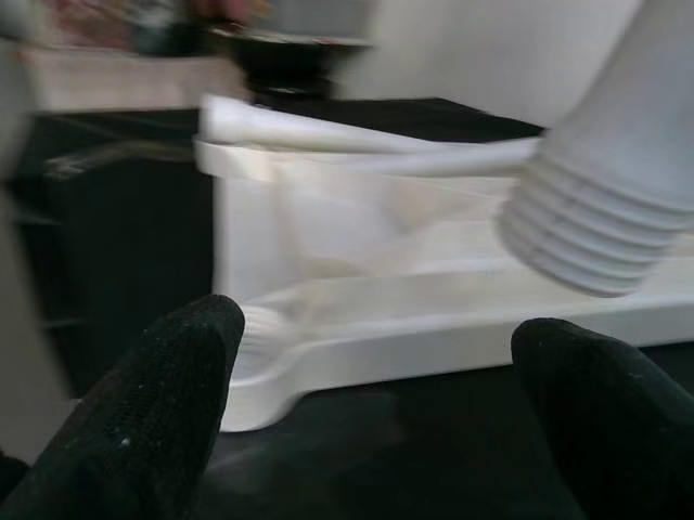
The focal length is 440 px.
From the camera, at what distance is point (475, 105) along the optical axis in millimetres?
894

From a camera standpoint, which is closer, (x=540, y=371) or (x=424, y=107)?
(x=540, y=371)

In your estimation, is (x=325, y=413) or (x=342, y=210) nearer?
(x=325, y=413)

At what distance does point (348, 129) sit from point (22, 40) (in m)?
0.862

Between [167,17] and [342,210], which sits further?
[167,17]

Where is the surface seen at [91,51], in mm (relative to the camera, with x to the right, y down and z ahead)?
(-562, -449, 946)

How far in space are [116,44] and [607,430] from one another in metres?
1.174

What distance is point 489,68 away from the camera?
0.859 meters

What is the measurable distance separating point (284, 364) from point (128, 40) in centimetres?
106.7

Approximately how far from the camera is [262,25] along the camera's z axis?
970 millimetres

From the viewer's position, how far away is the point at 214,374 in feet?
0.261

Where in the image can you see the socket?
(255, 341)

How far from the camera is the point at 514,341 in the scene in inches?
3.98

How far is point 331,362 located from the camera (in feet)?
0.620

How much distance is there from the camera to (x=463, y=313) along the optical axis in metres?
0.207

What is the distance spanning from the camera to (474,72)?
88.0cm

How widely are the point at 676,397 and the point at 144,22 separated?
1.185 meters

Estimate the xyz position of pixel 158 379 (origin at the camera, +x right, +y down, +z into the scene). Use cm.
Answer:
(-2.9, 1.8, 6.6)
